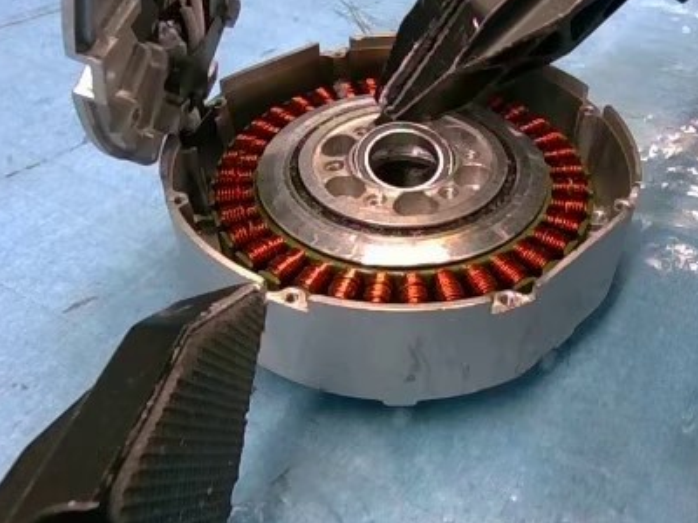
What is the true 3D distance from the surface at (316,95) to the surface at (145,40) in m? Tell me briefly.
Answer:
About 0.054 meters.
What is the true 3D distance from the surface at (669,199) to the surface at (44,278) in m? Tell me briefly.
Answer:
About 0.149 meters.
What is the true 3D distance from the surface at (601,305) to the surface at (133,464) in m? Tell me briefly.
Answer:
About 0.107 meters.
